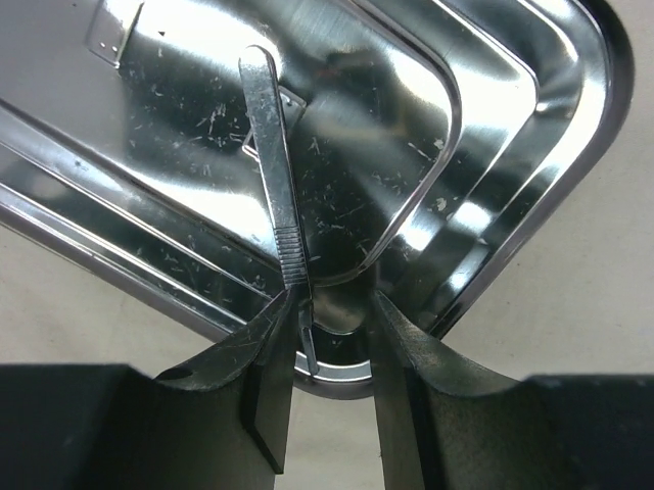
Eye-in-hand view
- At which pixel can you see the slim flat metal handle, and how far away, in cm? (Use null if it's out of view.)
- (274, 174), 14.0 centimeters
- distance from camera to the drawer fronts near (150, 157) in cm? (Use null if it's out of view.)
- null
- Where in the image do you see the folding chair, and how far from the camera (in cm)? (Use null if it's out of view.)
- null
